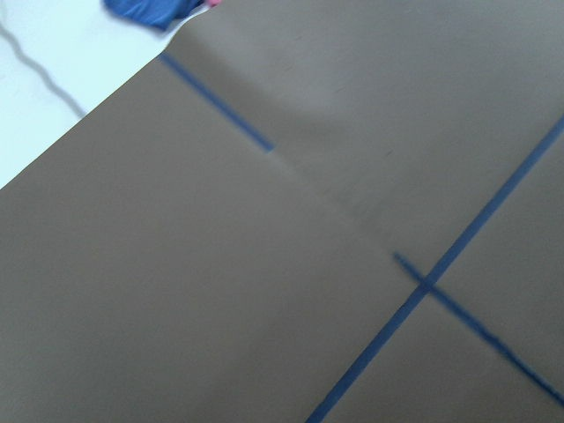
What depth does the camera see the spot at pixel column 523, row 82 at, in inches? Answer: About 16.7 in.
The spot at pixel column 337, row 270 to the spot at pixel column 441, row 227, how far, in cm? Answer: About 10.7 cm.
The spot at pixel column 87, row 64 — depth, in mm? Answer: About 602 mm.
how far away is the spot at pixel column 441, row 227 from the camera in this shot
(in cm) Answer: About 38.6 cm.
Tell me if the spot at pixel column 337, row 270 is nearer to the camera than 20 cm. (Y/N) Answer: N.
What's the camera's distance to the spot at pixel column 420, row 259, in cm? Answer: About 37.8 cm.
